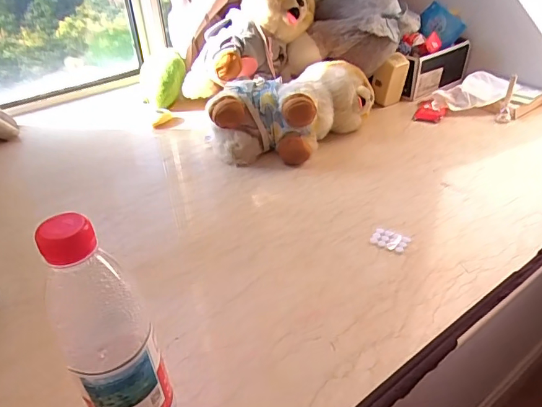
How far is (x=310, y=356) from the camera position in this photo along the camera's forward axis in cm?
44.2

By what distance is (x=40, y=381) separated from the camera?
43.2 cm

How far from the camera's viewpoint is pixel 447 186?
26.09 inches

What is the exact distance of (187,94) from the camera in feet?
2.931

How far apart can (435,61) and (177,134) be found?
1.709 feet

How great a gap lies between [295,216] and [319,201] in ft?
0.174

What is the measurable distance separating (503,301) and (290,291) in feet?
0.753

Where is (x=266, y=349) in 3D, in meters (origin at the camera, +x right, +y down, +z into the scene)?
(-0.004, 0.147, 0.451)

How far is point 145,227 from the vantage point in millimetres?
634

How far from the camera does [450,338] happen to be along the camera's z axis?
448 millimetres

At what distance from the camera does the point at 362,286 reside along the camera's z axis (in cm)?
51.5

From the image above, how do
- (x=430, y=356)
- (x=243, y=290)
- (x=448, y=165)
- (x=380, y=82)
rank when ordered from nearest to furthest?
(x=430, y=356)
(x=243, y=290)
(x=448, y=165)
(x=380, y=82)

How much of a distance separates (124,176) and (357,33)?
1.534 feet

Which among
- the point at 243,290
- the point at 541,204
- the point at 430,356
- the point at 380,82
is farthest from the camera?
the point at 380,82

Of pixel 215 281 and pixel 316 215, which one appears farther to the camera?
pixel 316 215

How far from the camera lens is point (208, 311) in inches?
19.70

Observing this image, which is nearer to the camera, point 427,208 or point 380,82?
point 427,208

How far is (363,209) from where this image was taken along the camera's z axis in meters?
0.638

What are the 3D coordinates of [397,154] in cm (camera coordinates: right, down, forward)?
(21.4, -8.3, 76.2)

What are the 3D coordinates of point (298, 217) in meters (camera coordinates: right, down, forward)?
(0.038, 0.020, 0.634)

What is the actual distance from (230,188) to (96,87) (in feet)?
1.665

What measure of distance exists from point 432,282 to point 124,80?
807mm

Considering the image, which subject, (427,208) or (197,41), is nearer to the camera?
(427,208)
